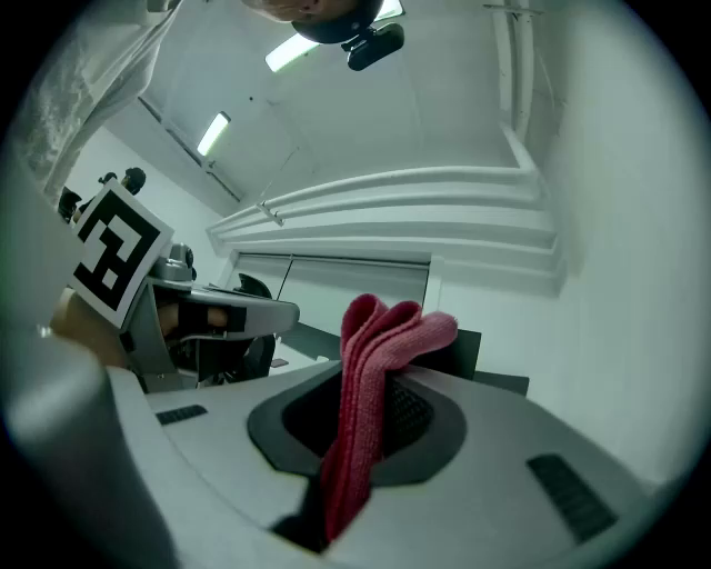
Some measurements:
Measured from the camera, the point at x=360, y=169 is 196.3cm away.
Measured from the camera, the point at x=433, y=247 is 127.0cm away.
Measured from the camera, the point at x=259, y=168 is 251.0cm away.
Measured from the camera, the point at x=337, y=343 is 126.2cm away.
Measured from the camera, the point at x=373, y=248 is 153.0cm away.
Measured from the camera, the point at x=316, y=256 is 216.3cm away.
